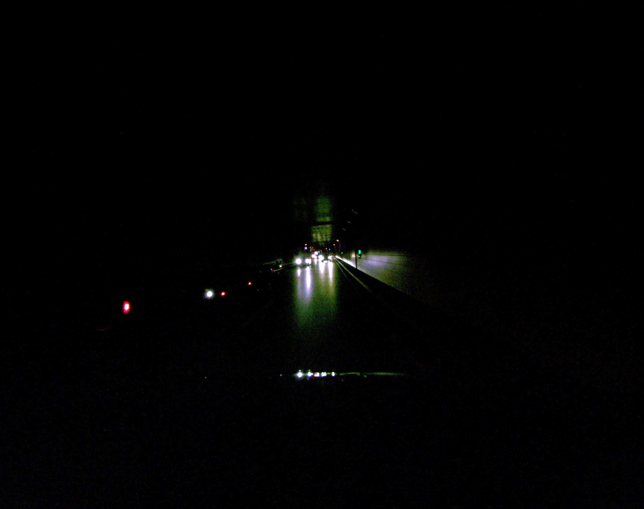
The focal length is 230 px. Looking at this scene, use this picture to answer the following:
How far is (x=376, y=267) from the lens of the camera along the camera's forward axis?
11.1 m

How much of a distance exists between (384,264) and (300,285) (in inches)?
186

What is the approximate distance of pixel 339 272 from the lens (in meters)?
18.9

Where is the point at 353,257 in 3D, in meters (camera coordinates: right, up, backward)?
(2.93, -0.03, -21.98)

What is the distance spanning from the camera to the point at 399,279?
7.53 m

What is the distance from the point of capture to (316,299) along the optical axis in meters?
8.41

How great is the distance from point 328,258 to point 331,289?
32.6 metres

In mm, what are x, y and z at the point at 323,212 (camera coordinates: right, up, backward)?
(13, 3228, -16370)

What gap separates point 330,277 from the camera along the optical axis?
15.5m

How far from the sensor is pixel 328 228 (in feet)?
90.6

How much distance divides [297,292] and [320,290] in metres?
1.03

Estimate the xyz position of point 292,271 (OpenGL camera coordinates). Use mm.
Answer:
(-3024, -1431, -22500)

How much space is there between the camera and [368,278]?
12923 millimetres

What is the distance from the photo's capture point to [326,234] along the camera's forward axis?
3653 cm

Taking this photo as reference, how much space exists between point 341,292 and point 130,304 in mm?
7593

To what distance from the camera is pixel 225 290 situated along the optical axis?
17.8 feet
